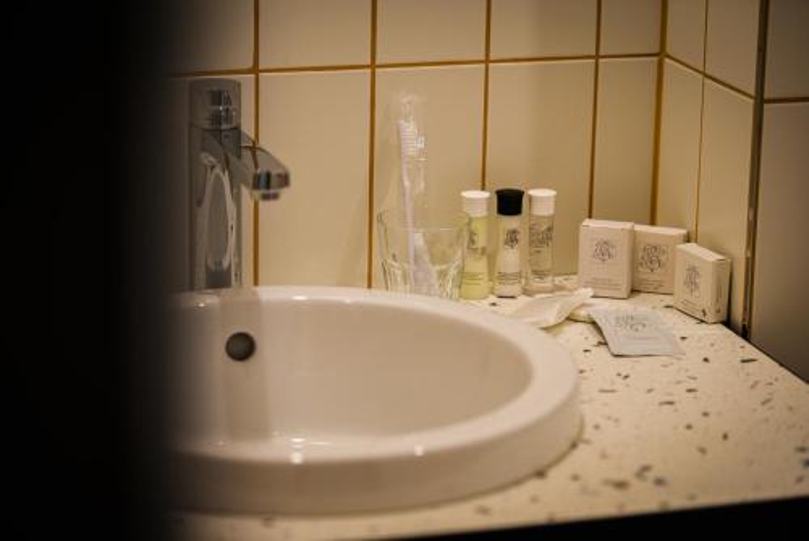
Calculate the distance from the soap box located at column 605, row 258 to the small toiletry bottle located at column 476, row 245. 0.1 metres
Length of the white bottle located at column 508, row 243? 0.1 metres
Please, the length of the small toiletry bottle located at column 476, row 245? 0.1 metres
